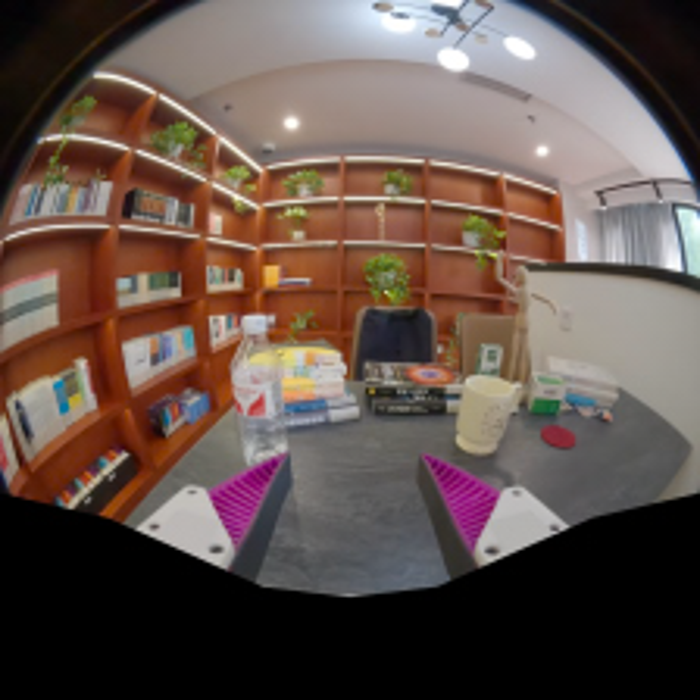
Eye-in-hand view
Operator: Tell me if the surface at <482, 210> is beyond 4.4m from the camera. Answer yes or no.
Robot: no
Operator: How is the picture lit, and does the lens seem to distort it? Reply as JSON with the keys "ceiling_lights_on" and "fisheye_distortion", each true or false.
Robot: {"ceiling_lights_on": true, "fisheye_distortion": true}
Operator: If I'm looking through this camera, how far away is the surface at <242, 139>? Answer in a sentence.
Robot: The camera sees the surface at <242, 139> at a depth of 1.8m.
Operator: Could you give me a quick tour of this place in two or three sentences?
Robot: This looks like a study or reading room, with tall reddish-brown wooden shelves holding books and potted green plants. In front is a dark grey table with a clear plastic bottle, stacks of books, a cream-coloured mug and a few small items, and a chair stands behind it. The two magenta-lined fingers of a gripper reach in from the bottom of the view.
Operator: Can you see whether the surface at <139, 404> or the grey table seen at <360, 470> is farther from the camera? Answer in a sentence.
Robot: Given the surface at <139, 404> and the grey table seen at <360, 470>, the farther one from the lens is the surface at <139, 404>.
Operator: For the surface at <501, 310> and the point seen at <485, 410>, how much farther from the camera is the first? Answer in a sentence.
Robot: Subtracting the depth of the point seen at <485, 410> from that of the surface at <501, 310> gives 2.0m.
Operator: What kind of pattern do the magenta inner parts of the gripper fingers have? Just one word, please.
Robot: Ribbed
